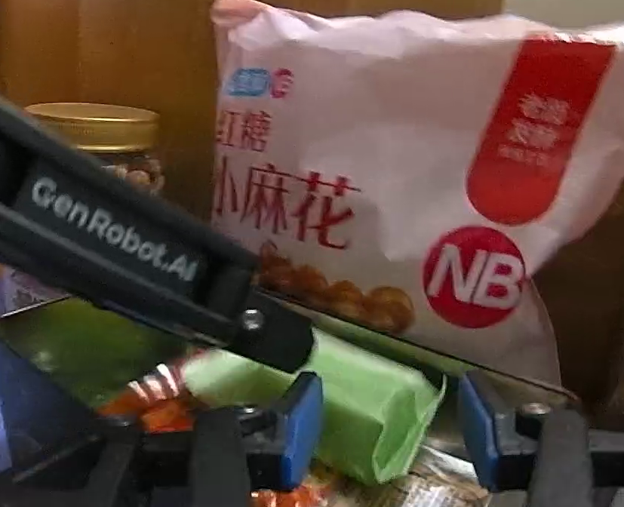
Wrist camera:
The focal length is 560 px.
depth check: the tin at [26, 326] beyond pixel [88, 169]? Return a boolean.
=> True
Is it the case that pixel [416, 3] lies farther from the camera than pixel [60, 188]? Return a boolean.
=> True
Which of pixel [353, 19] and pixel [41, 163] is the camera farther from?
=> That's pixel [353, 19].
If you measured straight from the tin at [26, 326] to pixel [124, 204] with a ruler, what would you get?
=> Somewhere around 5.3 inches.
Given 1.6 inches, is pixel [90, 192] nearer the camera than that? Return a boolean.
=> False
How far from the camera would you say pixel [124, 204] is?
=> It's about 3.9 inches away.
